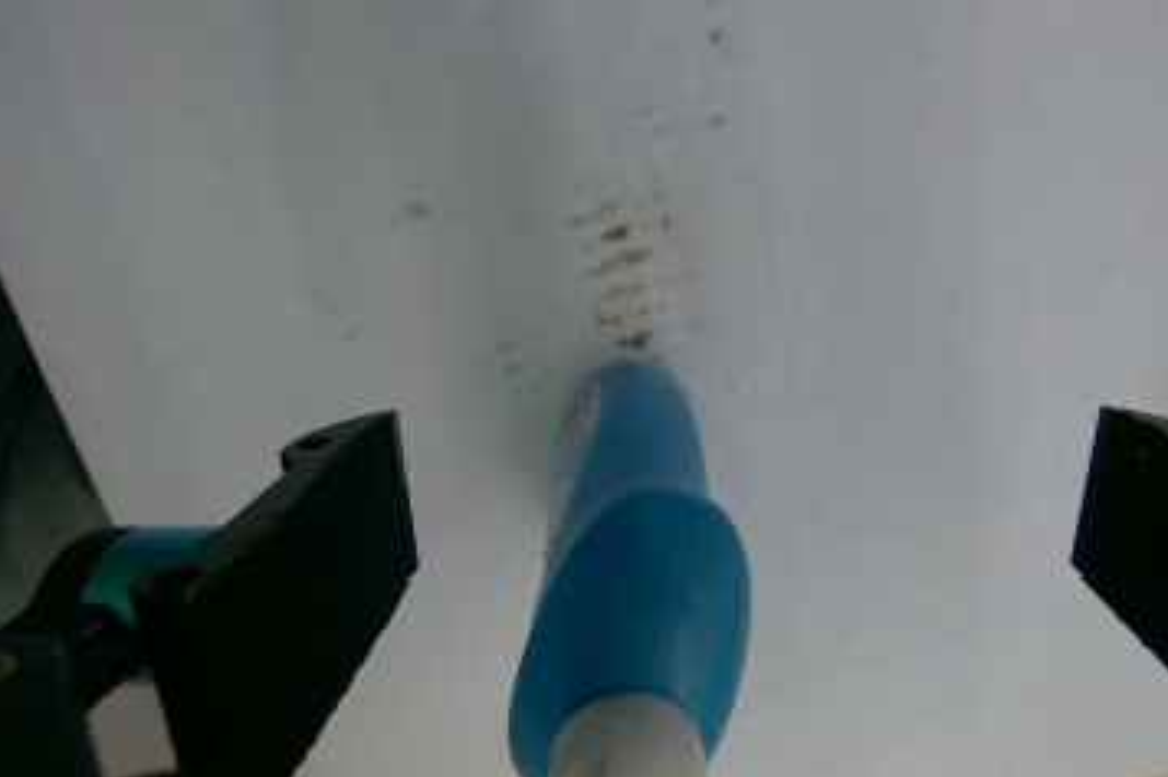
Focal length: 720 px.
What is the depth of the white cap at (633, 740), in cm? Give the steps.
True span ≈ 2.8 cm
Endpoints: (556, 740), (700, 740)
Span in the image = 700 - 556 = 144 px
Depth = focal length * true span / span in the image = 720 * 2.8 / 144 = 14.0 cm
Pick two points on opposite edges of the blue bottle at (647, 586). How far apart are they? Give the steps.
True span ≈ 4.8 cm
Endpoints: (550, 568), (750, 606)
Span in the image = sqrt((750 - 550)^2 + (606 - 568)^2) = 204 px
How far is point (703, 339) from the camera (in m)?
0.311
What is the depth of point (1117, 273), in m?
0.322
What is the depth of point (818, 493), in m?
0.336
